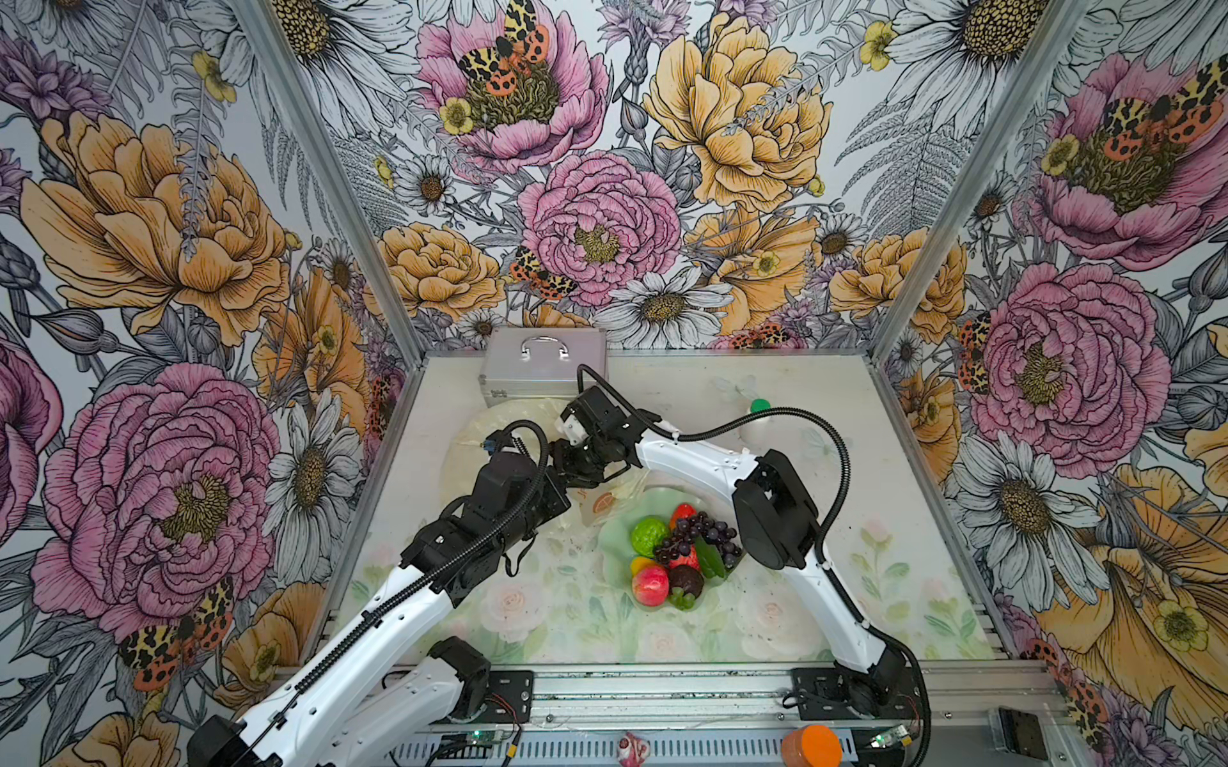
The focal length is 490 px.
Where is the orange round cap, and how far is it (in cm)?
(816, 745), 62.5 cm
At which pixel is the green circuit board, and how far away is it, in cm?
(899, 735), 72.0 cm
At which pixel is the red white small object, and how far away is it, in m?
(632, 751), 0.668 m
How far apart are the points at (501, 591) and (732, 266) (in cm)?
82.4
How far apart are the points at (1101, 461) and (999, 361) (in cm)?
24.7
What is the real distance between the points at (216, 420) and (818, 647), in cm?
97.5
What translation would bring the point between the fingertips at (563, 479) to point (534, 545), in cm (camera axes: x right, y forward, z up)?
-2.3, -12.0, -6.9
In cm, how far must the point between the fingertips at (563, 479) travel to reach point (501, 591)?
25.4
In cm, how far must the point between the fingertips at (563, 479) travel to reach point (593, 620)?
25.9
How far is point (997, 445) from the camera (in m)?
0.895
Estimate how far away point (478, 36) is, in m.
0.777
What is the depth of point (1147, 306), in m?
0.637
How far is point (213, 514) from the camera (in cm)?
66.1
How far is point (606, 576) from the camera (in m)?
0.833
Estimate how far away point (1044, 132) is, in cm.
79.4
